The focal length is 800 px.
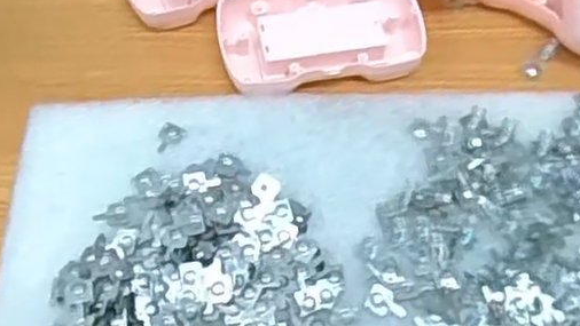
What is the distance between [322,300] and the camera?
292 mm

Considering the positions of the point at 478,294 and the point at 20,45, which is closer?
the point at 478,294

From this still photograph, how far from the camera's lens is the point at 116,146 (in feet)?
1.062

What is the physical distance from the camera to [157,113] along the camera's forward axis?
0.335m

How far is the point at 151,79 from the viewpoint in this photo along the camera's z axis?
353 millimetres

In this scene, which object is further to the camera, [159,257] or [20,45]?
[20,45]

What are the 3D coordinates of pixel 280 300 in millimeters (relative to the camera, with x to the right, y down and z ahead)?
(-4, 49, 290)

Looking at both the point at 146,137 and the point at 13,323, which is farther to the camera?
the point at 146,137

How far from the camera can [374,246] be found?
0.999 feet

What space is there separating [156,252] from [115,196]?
32 mm

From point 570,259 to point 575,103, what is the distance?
0.234 feet

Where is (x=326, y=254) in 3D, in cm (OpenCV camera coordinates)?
(1.3, 3.4, 30.1)

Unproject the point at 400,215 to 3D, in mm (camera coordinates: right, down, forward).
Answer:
(42, 20, 310)

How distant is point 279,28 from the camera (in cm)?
35.6

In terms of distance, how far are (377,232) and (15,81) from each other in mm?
171

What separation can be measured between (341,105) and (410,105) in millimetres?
29

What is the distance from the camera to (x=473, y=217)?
12.23 inches

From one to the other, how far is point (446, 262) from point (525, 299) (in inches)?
1.17

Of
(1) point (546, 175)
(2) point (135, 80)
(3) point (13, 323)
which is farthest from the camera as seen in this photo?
(2) point (135, 80)

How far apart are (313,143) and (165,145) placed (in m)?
0.061

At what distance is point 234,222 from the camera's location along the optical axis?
0.990 ft

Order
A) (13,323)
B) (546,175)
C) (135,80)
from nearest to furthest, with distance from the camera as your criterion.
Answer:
(13,323) < (546,175) < (135,80)

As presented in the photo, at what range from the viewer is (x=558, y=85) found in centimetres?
35.9
